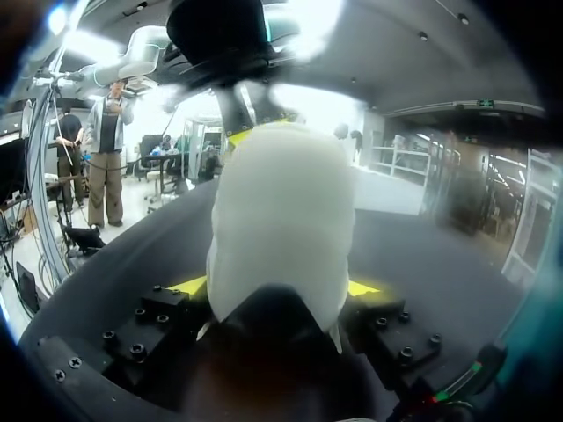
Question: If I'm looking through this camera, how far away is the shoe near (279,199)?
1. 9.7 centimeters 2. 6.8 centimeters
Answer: 2

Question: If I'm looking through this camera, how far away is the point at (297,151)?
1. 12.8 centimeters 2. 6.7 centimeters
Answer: 2

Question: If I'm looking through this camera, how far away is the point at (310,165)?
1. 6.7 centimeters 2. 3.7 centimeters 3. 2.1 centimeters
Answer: 1

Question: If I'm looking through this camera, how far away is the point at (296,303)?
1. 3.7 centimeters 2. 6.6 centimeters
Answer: 2

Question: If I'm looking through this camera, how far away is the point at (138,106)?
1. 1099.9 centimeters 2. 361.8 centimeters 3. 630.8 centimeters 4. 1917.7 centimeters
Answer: 2

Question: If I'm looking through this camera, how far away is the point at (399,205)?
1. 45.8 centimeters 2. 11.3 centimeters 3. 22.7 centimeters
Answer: 1

